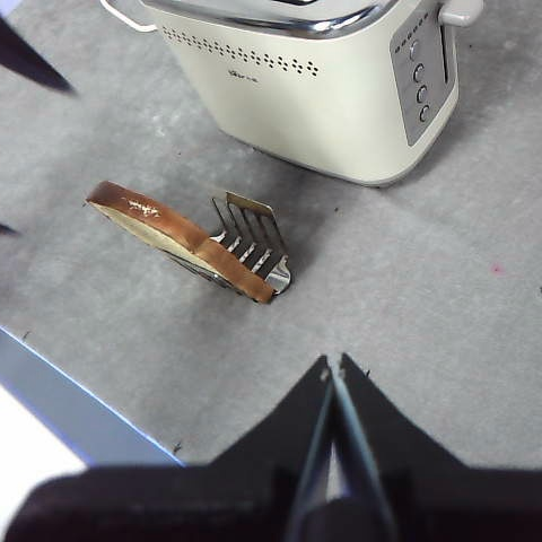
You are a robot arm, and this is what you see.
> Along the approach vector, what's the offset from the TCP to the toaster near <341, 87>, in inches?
11.2 in
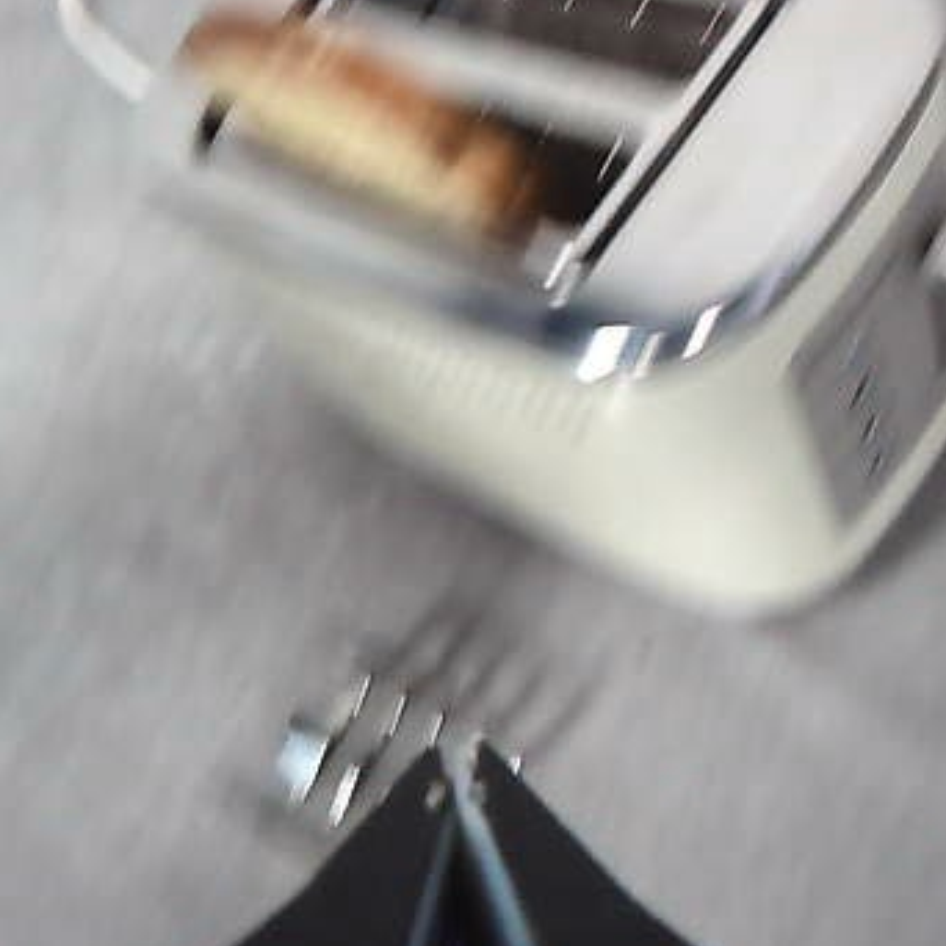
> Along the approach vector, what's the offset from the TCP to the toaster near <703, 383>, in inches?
7.7 in
